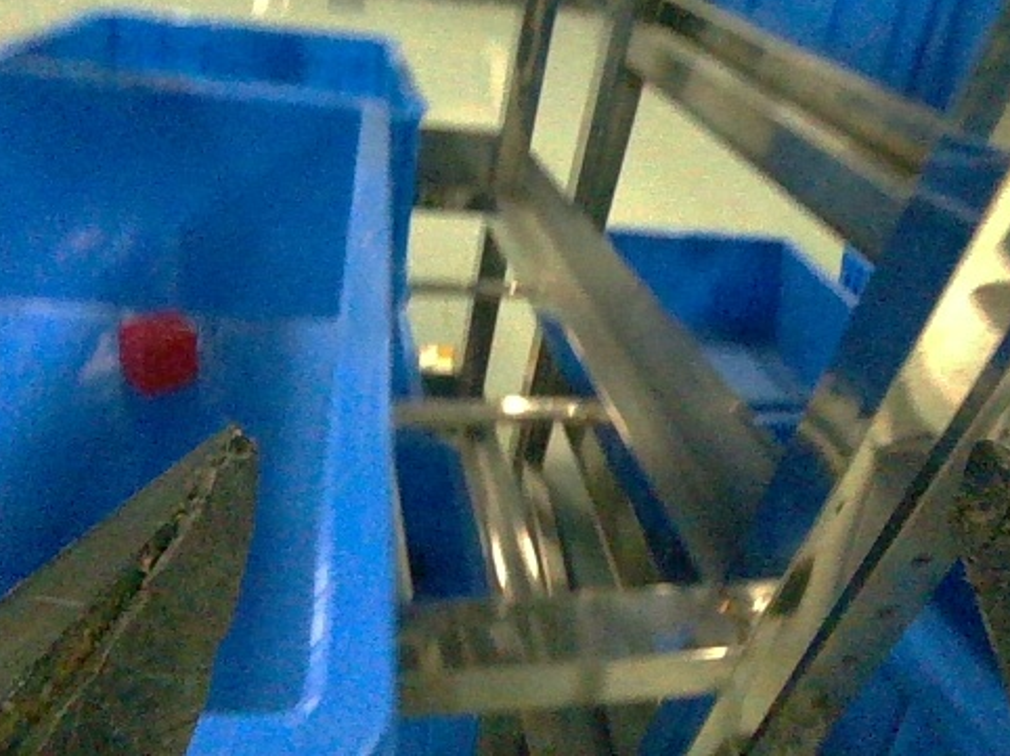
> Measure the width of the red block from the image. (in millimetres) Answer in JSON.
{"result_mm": 46}
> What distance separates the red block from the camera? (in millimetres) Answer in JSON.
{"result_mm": 519}
